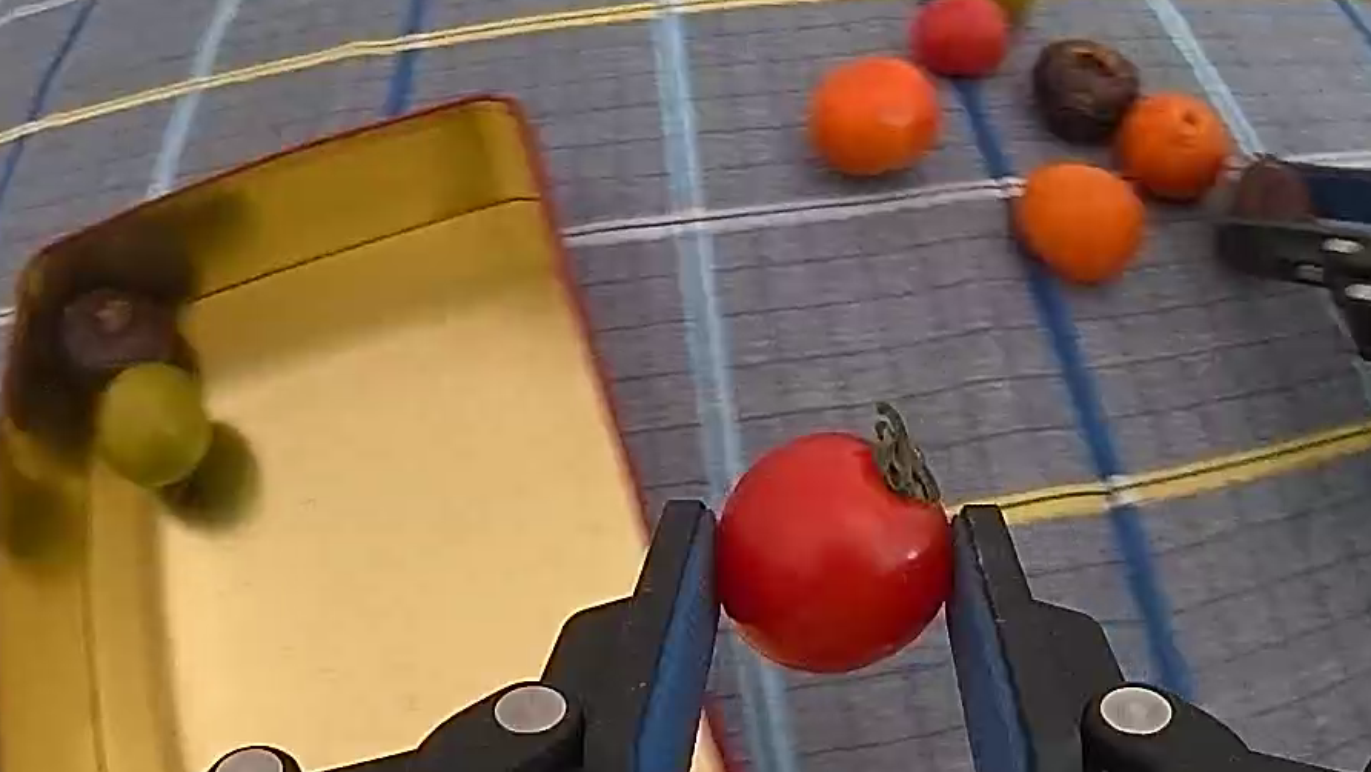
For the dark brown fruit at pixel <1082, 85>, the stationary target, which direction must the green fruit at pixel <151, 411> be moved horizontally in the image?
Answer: Right
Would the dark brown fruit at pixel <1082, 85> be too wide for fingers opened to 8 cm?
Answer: No
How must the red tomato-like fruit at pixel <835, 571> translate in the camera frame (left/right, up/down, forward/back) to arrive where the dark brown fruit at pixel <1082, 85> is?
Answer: Right by 9 cm, up by 10 cm, forward by 20 cm
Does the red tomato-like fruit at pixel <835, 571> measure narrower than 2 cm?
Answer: No
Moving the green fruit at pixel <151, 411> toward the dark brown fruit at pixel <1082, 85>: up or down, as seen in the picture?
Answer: Up
